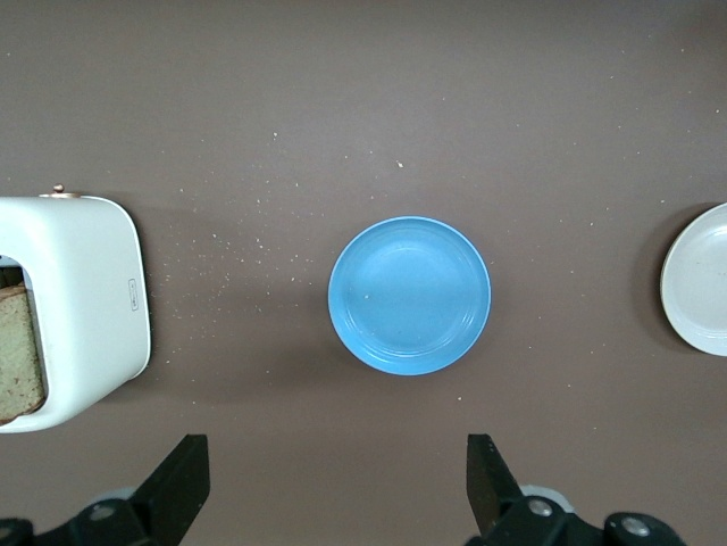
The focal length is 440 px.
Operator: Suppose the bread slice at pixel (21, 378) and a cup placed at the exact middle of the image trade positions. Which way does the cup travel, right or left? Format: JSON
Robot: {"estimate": "left"}
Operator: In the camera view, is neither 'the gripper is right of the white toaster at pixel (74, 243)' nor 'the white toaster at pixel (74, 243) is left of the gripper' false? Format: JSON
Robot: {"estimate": "yes"}
